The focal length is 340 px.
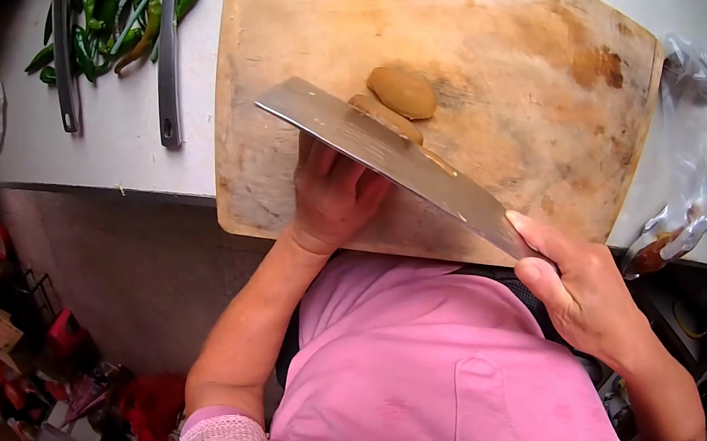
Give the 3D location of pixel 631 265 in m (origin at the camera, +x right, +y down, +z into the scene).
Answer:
(0.394, 0.058, 0.354)

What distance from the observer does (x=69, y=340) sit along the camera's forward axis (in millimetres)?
1418

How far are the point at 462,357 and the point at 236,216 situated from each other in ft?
0.81

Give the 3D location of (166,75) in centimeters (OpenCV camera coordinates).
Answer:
(-18.3, -14.4, 27.0)

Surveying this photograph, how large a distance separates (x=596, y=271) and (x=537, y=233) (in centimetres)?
5.2

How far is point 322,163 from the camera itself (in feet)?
0.77

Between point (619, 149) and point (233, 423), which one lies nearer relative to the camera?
point (233, 423)

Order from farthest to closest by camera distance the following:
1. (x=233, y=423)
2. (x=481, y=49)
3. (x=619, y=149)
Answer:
(x=619, y=149) → (x=481, y=49) → (x=233, y=423)

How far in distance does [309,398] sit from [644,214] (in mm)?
495

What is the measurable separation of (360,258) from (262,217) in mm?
145

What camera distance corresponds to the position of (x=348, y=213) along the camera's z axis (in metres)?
0.25

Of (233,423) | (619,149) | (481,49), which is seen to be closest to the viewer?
(233,423)

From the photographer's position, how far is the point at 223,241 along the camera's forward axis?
128.0cm

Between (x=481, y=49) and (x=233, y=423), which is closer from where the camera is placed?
(x=233, y=423)

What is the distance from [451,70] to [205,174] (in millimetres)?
262

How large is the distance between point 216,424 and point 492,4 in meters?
0.41

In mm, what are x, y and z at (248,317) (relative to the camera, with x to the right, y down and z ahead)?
(-96, 88, 289)

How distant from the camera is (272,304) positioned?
290 mm

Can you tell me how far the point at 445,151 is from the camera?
0.951ft

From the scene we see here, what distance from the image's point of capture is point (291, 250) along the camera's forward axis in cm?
29.0

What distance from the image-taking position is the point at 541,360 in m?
0.20

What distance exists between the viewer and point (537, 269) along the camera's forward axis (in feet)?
0.59
